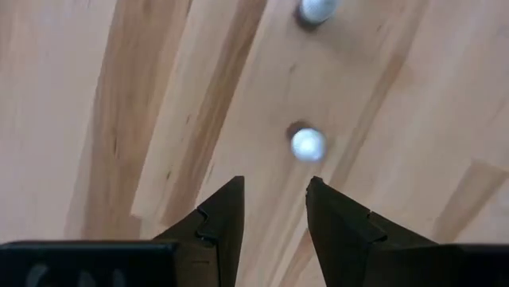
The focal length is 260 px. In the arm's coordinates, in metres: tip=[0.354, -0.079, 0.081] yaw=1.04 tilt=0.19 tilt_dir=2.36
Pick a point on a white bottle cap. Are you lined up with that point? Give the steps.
White bottle cap: at (307, 143)
Going straight down, the gripper lands at: (266, 155)
Offset right in the image ≈ 0.019 m
Offset up in the image ≈ 0.015 m
Image right, in the arm's axes = (cos(yaw), sin(yaw)) = (cos(1.04), sin(1.04)) = (0.506, 0.862)
Image up, in the arm's axes = (-sin(yaw), cos(yaw)) = (-0.862, 0.506)
Move = offset right * image right + offset up * image up = 0.019 * (0.506, 0.862) + 0.015 * (-0.862, 0.506) = (-0.003, 0.024) m
Goal = tip + move = (0.354, -0.079) + (-0.003, 0.024) = (0.351, -0.055) m
Distance to move = sqrt((-0.003)^2 + 0.024^2) = 0.024 m
Lined up (within 0.02 m)? 0.024 >= 0.02, so no
